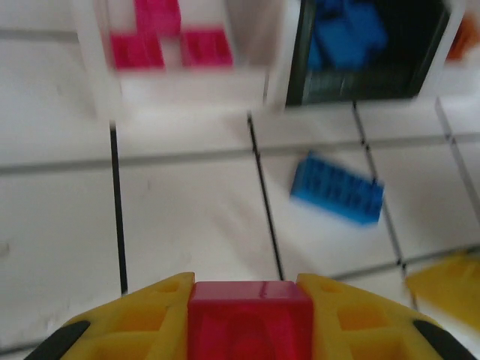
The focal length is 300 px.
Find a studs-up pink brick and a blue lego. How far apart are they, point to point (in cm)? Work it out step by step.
Studs-up pink brick: at (205, 48), depth: about 21.1 cm
Blue lego: at (325, 185), depth: about 20.8 cm
Gap across the image: about 12.9 cm
Depth gap = 21.1 - 20.8 = 0.3 cm
Distance = sqrt(gap across the image^2 + depth gap^2) = sqrt(12.9^2 + 0.3^2) = 12.9 cm
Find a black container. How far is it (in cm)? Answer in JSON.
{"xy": [415, 24], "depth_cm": 22.6}
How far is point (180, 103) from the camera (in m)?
0.18
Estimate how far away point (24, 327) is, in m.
0.16
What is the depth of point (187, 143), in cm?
21.2
